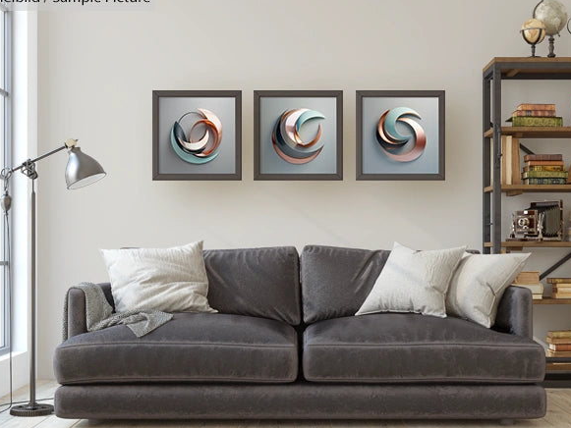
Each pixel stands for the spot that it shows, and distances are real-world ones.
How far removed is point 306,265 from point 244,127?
1165mm

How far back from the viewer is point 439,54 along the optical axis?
5.12 meters

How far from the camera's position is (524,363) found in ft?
11.8

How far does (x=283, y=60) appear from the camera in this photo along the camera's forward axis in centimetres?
513

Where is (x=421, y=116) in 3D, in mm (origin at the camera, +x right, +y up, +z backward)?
(858, 619, -4984)

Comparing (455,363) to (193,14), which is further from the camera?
(193,14)

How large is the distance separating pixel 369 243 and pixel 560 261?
1244 mm

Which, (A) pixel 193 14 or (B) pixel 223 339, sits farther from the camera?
(A) pixel 193 14

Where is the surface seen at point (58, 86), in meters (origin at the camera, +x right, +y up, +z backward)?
(-1.47, 0.83, -5.16)

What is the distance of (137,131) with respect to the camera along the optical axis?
5.14 metres

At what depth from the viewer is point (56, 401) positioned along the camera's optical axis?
3.62 meters

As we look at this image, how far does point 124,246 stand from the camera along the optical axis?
16.9 ft

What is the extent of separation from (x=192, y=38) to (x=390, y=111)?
1.37 meters

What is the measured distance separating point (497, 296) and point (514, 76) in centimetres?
177

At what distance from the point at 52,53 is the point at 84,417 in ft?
8.45

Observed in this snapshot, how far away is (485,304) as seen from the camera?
3952 mm

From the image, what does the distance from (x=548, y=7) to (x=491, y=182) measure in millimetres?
1133

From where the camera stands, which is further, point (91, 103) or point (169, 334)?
point (91, 103)

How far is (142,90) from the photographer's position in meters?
5.15

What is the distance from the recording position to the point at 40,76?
516cm

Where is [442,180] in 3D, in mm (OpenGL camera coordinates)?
(993, 214, -4972)
